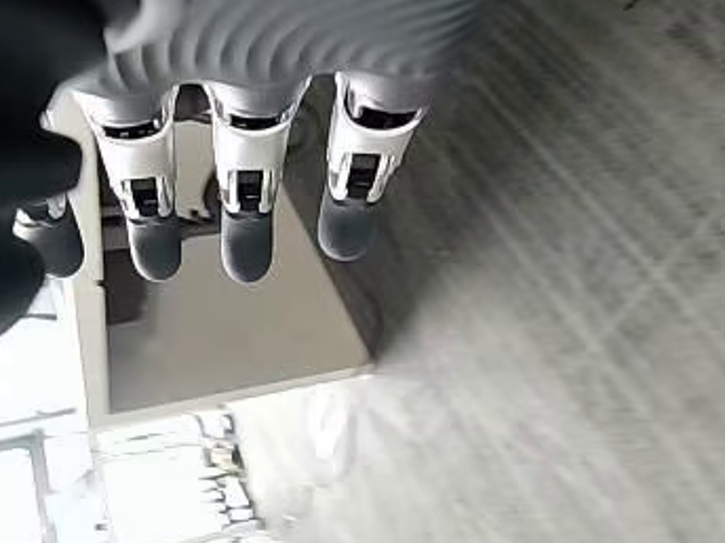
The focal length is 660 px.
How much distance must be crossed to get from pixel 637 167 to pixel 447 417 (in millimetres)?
454

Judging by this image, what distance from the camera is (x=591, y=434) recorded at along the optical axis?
2.811 feet

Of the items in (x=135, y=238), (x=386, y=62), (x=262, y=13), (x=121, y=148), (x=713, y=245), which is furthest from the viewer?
(x=713, y=245)

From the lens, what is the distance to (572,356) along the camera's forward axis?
87.7cm

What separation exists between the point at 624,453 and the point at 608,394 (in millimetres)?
68

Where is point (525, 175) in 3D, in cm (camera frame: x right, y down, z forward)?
(19.9, -11.8, 92.5)

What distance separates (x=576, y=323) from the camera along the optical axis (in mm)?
869

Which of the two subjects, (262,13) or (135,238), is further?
(135,238)

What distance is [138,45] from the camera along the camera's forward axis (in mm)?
80

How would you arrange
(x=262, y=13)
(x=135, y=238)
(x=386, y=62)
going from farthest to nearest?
(x=135, y=238), (x=386, y=62), (x=262, y=13)

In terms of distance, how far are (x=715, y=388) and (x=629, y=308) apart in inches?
4.65

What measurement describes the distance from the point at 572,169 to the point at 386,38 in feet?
2.648

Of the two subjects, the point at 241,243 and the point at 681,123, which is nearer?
the point at 241,243

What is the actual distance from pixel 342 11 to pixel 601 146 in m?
0.793

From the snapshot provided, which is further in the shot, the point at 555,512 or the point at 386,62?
the point at 555,512

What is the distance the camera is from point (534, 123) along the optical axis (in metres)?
0.912

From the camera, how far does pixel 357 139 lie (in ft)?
0.501

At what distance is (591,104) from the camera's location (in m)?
0.843

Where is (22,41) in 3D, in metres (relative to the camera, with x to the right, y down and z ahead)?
(-0.028, -0.020, 0.053)

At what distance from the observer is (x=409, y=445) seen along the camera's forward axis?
1.149m

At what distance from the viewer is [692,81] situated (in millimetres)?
756

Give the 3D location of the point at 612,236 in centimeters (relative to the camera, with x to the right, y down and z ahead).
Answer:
(26.9, -3.5, 82.7)

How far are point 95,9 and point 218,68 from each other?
3.4cm
